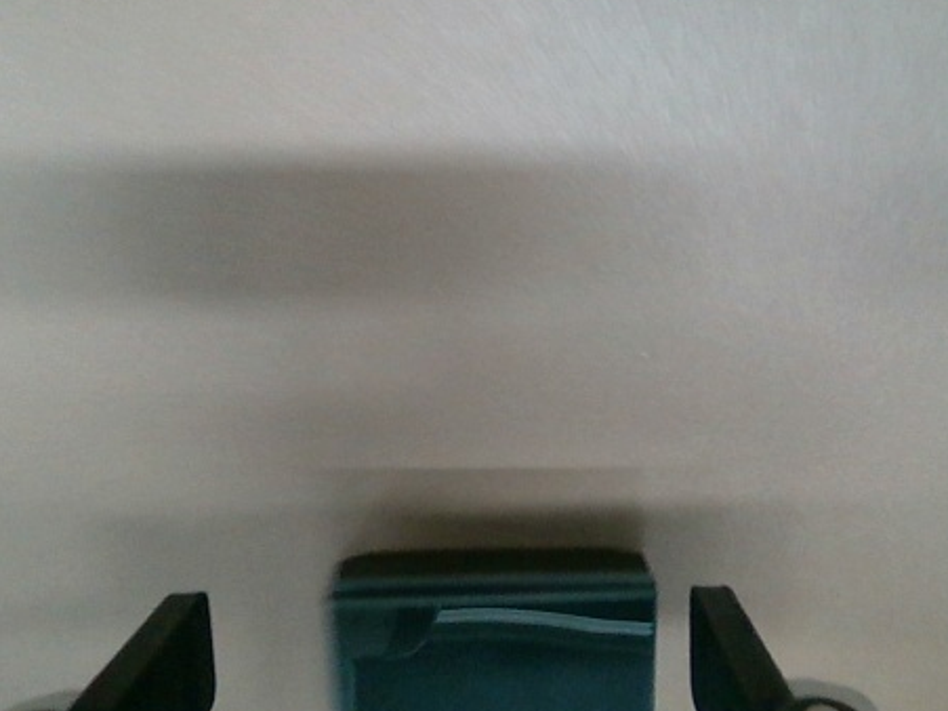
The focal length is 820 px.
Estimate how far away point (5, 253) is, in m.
0.173
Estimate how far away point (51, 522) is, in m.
0.186
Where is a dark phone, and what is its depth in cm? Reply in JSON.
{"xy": [492, 686], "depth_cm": 17.6}
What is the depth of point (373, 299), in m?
0.177
